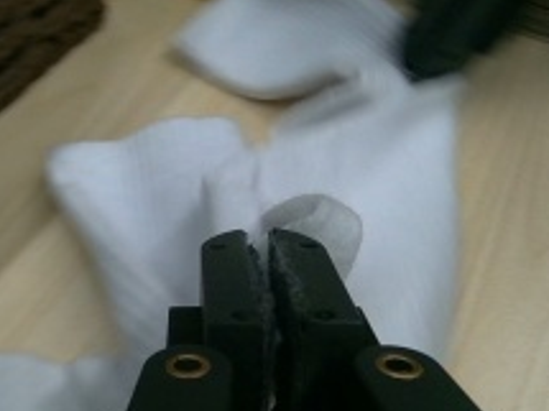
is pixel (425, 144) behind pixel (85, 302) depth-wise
Yes
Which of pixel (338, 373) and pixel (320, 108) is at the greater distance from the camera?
Pixel (320, 108)
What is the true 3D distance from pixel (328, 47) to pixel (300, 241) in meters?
0.126 meters
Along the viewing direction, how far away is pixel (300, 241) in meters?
0.110 meters
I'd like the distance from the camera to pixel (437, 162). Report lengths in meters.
0.193 meters
